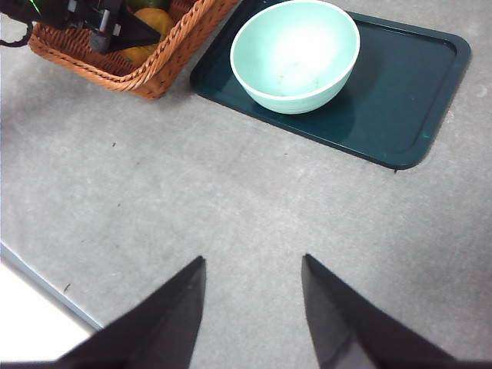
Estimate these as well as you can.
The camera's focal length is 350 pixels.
- Is the bowl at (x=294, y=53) left or right of the robot hand?
- Right.
- Quick one: fingertip distance to the dark tray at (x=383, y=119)?
- About 26.7 cm.
- How far to the side of the end effector does the wicker basket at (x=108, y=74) lie?
- 14.5 cm to the left.
- how far forward along the approach axis is the wicker basket relative to the finger tips
- About 26.4 cm.
- how far do I still have to push forward to be even with the bowl
- About 29.8 cm.
- How much up-down offset separates the bowl from the TCP's approach line in the tool frame?
- 6.7 cm up.
